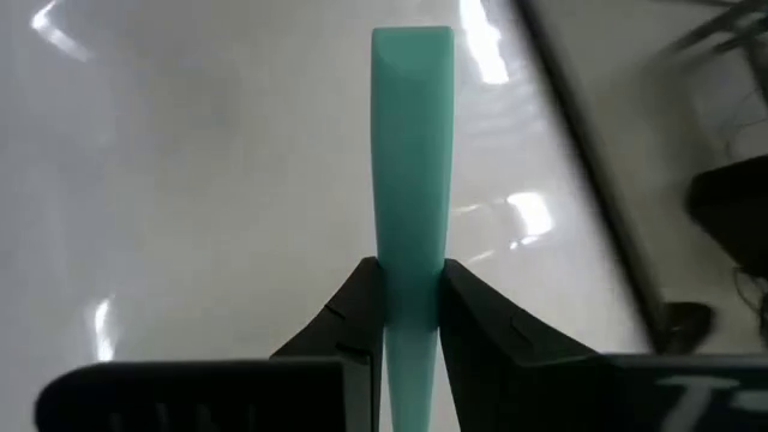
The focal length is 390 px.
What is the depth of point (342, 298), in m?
0.078
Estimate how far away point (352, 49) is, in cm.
31.4
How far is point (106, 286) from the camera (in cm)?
20.6
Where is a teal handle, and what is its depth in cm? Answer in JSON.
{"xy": [412, 64], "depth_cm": 7.9}
